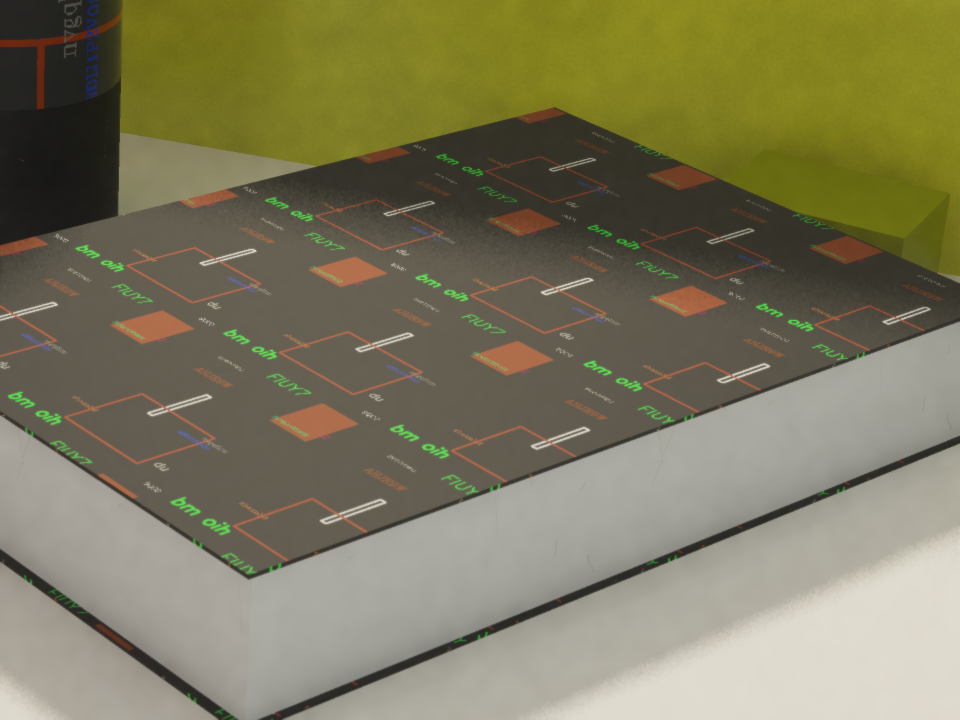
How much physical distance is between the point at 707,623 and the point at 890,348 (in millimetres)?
88

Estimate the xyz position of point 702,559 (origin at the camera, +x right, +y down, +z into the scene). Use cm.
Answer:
(4.7, 4.2, 58.3)

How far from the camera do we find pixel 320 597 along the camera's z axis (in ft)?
1.683

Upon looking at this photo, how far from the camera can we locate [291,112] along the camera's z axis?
30.18 inches

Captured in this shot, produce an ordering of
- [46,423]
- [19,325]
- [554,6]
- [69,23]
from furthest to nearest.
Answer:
[554,6]
[69,23]
[19,325]
[46,423]

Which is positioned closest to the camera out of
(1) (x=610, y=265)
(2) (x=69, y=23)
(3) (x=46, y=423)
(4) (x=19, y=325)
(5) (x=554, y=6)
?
(3) (x=46, y=423)

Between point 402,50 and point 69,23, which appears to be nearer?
point 69,23

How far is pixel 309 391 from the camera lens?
565 mm

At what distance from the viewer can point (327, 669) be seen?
52.2 cm

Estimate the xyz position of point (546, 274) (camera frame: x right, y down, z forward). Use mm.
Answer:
(15, -19, 628)

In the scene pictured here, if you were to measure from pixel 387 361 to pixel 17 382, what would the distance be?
0.251 ft

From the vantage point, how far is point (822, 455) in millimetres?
608

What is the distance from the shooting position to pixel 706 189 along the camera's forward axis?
0.683 meters

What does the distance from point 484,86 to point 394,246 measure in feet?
0.405

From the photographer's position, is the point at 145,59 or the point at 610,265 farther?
the point at 145,59

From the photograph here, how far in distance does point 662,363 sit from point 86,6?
184mm

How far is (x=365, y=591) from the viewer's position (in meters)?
0.521

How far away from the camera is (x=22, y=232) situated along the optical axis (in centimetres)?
69.4

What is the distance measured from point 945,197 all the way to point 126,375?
0.785 feet

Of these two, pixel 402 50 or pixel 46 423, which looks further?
pixel 402 50

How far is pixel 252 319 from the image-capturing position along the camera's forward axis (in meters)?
0.594

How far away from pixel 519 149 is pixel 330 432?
0.554 ft

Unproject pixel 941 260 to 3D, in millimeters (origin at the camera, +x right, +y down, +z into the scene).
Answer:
(121, -26, 733)
